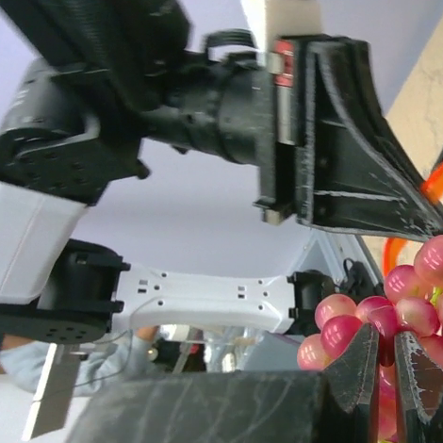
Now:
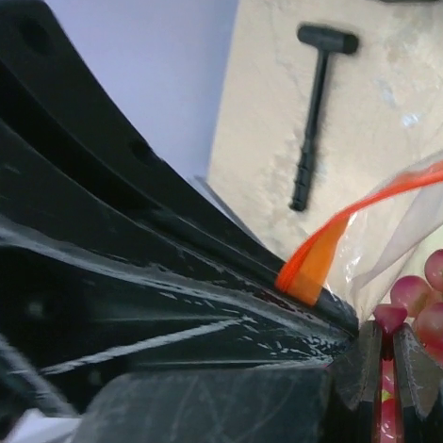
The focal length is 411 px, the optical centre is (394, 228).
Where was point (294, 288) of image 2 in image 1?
[428, 189]
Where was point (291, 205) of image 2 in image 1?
hidden
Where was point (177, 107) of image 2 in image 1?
hidden
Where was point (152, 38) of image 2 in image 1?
hidden
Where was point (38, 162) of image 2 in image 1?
[354, 94]
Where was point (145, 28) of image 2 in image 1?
hidden
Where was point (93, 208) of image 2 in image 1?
[364, 119]
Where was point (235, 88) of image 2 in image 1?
hidden
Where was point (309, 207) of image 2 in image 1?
hidden
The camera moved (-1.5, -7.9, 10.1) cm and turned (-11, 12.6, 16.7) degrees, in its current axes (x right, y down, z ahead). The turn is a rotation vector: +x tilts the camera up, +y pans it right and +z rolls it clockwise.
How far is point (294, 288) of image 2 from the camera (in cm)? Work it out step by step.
In image 1: (428, 189)
Lens distortion: small
Corrected for the turn = (428, 189) rotated by (11, -12.6, -16.7) degrees = (312, 112)
Shift in y = 112 - 288 = -176 px
Pixels from centre = 112 - 228 = -116 px
Depth = (focal length · move down - pixels from centre · move ahead) / shift = (411 · (-7.9) - (-116) · 10.1) / (-176) = (-3246.9 - (-1171.6)) / (-176) = -2075.3 / (-176) = 11.8 cm
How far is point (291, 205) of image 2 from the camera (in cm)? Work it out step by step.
In image 1: hidden, so can't triangulate
Depth by eye ≈ 48.8 cm
